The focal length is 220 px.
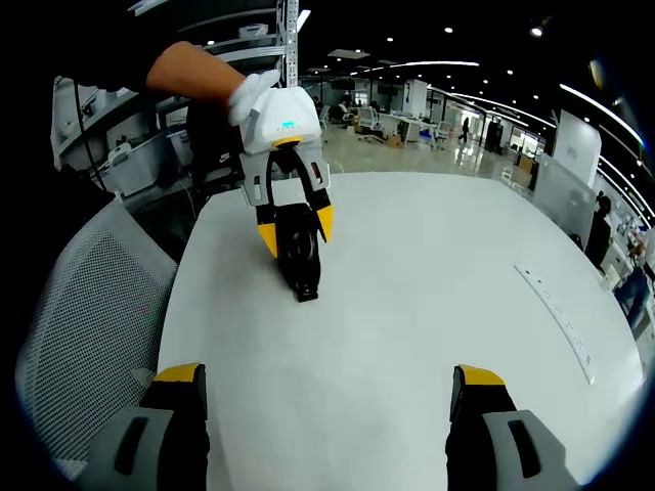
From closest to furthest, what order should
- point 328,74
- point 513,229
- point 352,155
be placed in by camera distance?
1. point 513,229
2. point 352,155
3. point 328,74

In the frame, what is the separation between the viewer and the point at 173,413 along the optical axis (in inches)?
2.29

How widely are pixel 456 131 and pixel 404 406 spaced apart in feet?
19.585

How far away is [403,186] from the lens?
49.9 centimetres

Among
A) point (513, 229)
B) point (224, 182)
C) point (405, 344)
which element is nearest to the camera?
point (405, 344)

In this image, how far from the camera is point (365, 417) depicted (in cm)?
15.2

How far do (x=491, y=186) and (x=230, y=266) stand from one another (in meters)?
0.808

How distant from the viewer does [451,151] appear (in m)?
3.647

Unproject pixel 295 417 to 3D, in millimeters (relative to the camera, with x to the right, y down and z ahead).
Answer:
(-30, 139, 153)

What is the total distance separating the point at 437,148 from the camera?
371.9 centimetres

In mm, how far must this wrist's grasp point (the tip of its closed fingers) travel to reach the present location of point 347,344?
87

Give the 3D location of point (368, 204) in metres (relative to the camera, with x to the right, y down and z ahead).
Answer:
(0.079, -0.113, 0.421)

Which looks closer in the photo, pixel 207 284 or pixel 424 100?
pixel 207 284

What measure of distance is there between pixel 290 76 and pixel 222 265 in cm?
94.8

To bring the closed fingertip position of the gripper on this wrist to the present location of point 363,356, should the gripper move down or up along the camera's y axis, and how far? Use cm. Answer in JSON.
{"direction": "down", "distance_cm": 3.3}

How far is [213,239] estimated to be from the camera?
0.338m

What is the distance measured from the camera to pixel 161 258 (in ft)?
0.933

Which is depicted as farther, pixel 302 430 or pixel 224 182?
pixel 224 182

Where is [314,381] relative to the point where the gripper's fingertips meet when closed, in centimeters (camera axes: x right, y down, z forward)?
(-1.8, 5.1, 5.4)

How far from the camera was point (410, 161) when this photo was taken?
3.031 metres

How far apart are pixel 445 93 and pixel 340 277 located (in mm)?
6162

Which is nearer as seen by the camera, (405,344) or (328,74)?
(405,344)

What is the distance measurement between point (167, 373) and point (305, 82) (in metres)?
5.901

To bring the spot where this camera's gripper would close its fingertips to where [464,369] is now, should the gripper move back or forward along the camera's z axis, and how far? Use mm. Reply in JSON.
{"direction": "back", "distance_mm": 33}

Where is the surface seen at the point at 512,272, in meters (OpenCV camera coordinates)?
(0.314, 0.021, 0.275)

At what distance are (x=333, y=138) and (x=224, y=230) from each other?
14.033 ft

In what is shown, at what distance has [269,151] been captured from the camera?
20.5 centimetres
